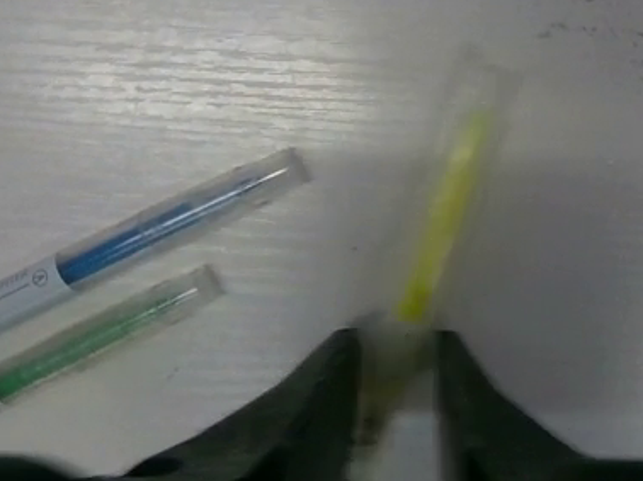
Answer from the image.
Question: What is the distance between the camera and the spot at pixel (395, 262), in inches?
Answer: ~5.7in

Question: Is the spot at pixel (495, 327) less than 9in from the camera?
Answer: yes

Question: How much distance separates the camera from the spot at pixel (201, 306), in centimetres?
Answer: ~15.3cm

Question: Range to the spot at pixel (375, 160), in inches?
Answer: ~5.5in

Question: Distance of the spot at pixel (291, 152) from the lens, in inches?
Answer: ~5.6in

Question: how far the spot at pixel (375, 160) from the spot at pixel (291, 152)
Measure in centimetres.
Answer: ~1.7cm

